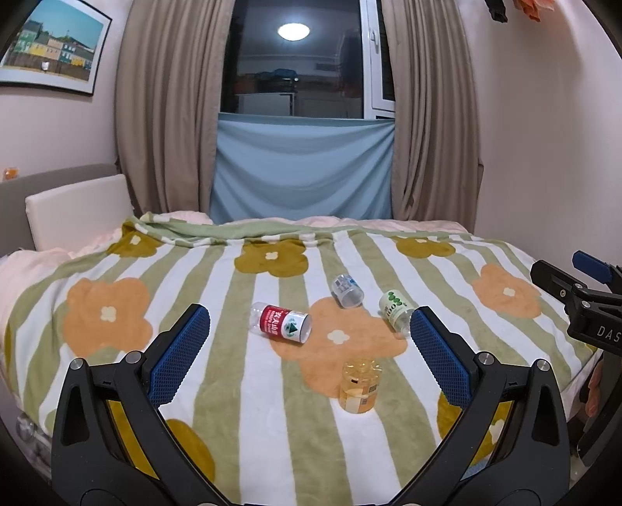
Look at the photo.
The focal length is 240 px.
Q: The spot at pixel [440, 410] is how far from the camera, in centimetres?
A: That's 27.4 centimetres.
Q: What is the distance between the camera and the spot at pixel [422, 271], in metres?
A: Looks like 0.699 metres.
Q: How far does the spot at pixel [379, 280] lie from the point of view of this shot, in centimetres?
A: Approximately 68.6 centimetres.
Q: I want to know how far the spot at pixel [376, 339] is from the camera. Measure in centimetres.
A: 46.3 centimetres or so.
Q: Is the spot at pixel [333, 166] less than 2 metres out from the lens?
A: yep
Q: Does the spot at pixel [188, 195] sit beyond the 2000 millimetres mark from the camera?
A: nope
